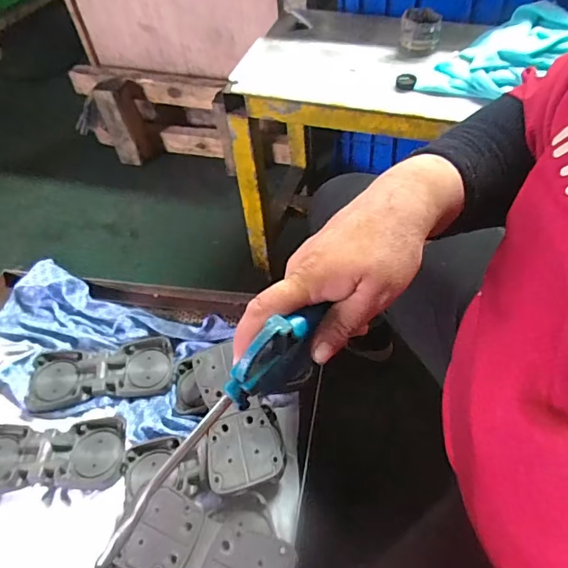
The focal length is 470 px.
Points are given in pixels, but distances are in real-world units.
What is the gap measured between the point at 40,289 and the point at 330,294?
84.9 cm

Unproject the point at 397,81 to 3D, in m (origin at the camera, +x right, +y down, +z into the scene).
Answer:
(0.170, -0.305, 0.677)

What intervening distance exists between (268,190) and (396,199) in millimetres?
1159

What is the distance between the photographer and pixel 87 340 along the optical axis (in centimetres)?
91.6

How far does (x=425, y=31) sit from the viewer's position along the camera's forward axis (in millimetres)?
696

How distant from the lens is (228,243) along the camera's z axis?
124.7 centimetres

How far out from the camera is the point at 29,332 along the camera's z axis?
927mm

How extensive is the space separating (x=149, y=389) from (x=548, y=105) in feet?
2.453

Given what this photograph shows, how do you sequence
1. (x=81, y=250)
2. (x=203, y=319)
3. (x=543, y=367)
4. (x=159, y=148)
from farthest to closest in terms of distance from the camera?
(x=159, y=148)
(x=81, y=250)
(x=203, y=319)
(x=543, y=367)

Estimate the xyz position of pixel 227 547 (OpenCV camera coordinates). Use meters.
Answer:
(-0.071, 0.331, 0.630)

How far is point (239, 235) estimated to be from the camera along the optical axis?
1242mm

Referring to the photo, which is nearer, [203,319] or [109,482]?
[109,482]

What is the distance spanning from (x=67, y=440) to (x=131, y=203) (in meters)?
0.689

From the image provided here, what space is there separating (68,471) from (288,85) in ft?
2.204

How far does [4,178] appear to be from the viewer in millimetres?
1423

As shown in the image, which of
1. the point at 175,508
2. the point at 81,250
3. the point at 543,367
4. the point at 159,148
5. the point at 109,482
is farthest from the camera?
the point at 159,148

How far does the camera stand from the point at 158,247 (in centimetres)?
125.8

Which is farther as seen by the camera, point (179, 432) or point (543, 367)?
point (179, 432)

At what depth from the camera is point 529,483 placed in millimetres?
236

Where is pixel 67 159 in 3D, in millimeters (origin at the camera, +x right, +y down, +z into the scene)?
(-953, -556, 2102)

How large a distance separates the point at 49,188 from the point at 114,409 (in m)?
0.814

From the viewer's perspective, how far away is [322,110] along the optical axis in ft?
2.215

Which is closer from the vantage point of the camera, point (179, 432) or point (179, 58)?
point (179, 432)
